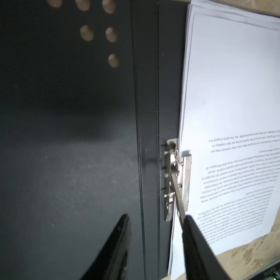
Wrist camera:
Q: Would moving the gripper 14 centimetres in its pointing direction leave it still before the thin metal lever at (178, 193)? (Y/N)
A: N
Q: Q: lateral offset of the clip at (169, 157) from the end effector's fingertips. In centimetres, please.
A: right: 1.0 centimetres
Q: Lateral shift needed to align the end effector with the thin metal lever at (178, 193) (centimetres)?
A: right: 1.9 centimetres
Q: Along the line the hand is pointing, how far ahead of the fingertips does the clip at (169, 157) lie (centimetres)?
A: 6.7 centimetres
